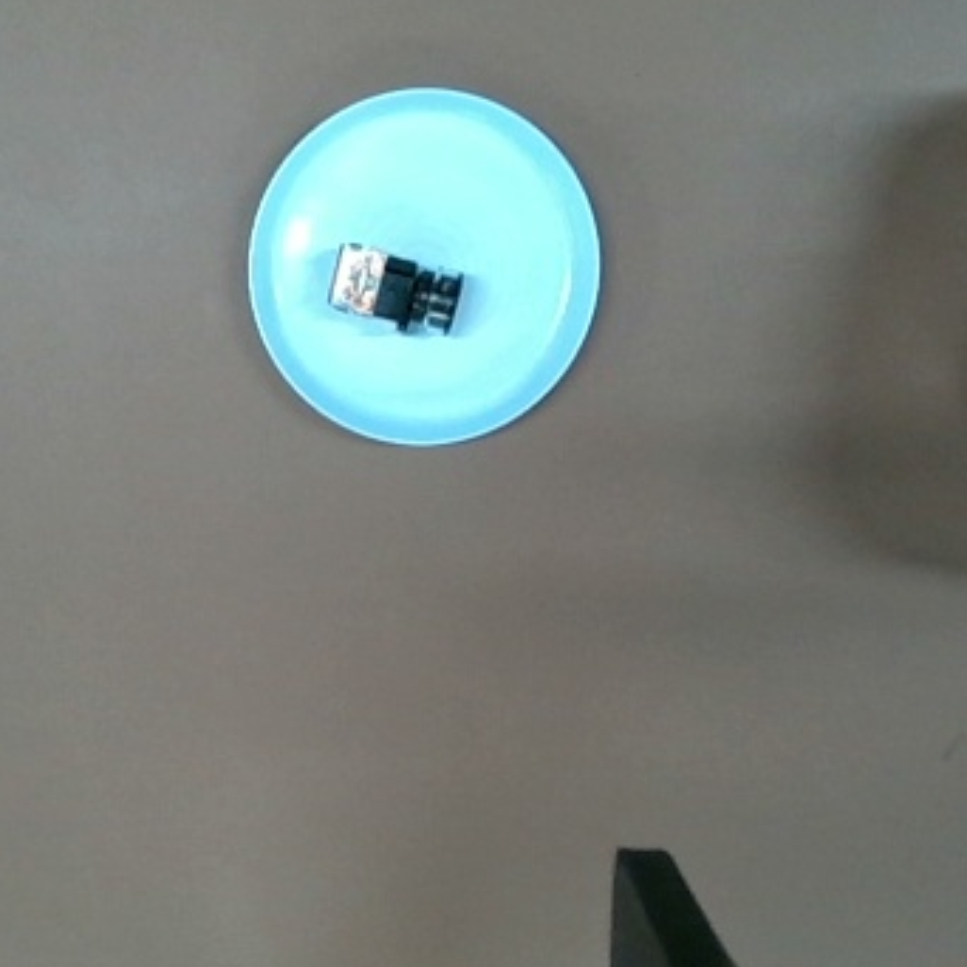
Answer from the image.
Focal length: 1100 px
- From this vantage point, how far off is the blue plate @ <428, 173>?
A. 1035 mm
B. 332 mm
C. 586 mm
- C
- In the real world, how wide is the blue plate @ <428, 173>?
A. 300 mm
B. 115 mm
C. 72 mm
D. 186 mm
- D
